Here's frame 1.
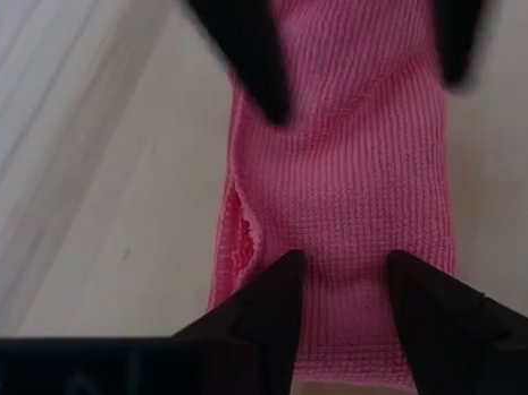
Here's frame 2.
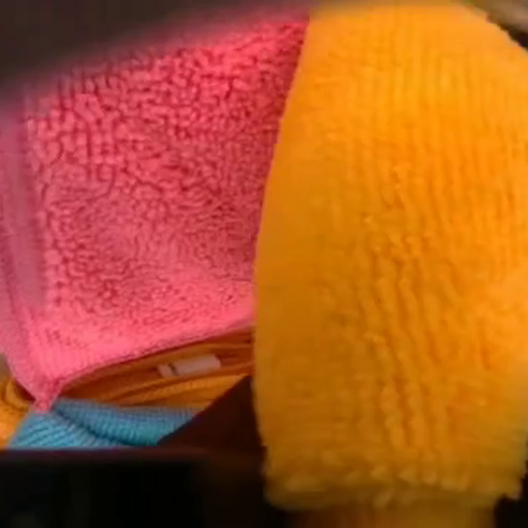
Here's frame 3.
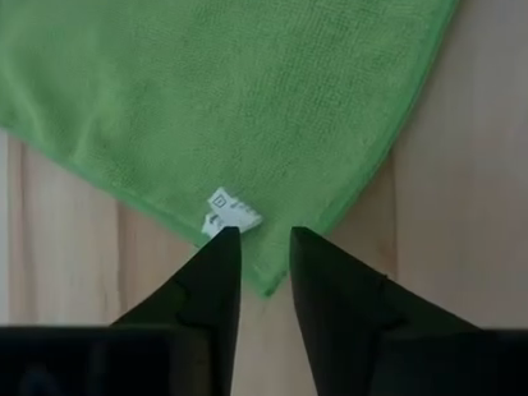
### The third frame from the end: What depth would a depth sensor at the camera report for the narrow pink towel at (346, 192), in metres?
I'd estimate 0.119 m.

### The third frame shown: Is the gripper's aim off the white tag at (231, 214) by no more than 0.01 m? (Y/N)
N.

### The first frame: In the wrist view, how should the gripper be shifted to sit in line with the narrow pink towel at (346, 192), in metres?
0.002 m left and 0.019 m up in the end effector's frame.

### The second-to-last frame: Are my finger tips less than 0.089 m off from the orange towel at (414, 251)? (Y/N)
Y.

